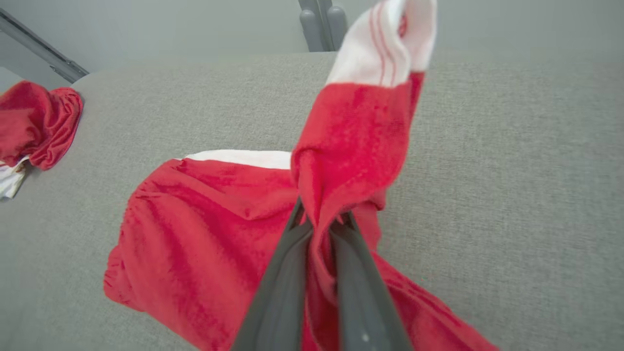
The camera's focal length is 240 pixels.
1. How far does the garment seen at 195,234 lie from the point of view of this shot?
About 16.5 cm
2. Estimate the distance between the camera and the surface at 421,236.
About 16.9 cm
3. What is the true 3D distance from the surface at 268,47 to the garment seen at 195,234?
About 63.3 cm
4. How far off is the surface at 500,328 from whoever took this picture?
About 13.8 cm
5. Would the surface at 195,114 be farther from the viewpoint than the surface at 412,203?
Yes
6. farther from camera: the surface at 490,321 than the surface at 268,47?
No
